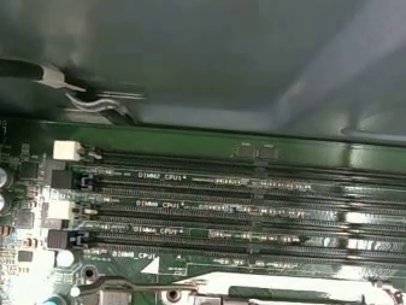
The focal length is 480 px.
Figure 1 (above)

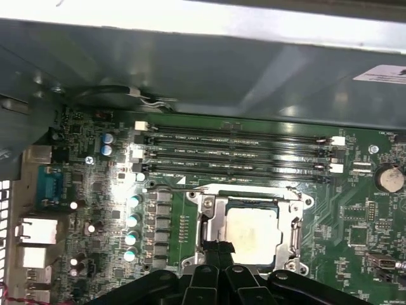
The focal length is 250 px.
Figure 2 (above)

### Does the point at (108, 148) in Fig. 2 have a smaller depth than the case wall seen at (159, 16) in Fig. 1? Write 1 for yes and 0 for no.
0

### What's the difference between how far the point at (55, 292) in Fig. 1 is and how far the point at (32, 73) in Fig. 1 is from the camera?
41mm

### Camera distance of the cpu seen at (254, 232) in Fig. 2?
195mm

